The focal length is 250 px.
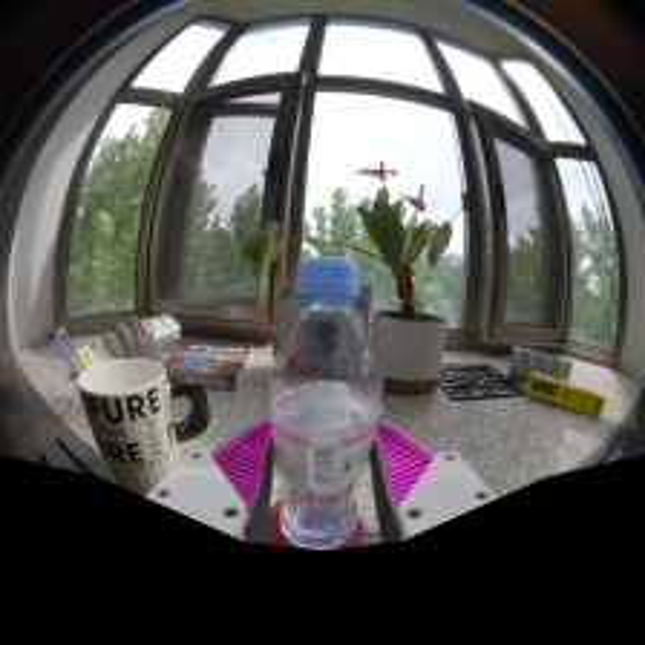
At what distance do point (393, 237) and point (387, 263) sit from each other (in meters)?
0.06

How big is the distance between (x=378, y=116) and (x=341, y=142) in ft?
0.76

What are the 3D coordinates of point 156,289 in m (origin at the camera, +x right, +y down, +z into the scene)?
(-0.659, -0.128, 0.837)

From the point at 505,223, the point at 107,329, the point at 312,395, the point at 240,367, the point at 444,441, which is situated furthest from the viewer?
the point at 107,329

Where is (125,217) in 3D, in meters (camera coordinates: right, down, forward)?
(-0.843, -0.445, 0.742)

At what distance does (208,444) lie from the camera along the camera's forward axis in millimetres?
274

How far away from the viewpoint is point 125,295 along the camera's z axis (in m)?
0.83

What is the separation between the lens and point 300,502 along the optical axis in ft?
0.41

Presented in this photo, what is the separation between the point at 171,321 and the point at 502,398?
2.713ft

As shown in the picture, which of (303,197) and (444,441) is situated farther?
(303,197)

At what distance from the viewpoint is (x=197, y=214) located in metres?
0.82

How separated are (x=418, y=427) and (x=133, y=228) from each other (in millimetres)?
1204

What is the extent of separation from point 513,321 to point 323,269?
3.479 feet

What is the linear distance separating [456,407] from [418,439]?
146 millimetres

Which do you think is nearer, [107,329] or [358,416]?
[358,416]

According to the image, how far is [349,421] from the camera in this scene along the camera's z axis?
10.7 cm

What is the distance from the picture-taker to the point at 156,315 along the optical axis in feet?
2.74

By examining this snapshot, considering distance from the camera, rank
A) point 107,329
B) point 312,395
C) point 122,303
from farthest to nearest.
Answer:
point 122,303, point 107,329, point 312,395

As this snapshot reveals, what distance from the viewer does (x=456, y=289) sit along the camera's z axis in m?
0.86

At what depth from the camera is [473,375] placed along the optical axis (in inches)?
22.27

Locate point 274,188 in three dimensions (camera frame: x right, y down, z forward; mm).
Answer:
(-153, -427, 719)

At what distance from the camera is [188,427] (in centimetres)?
20.9
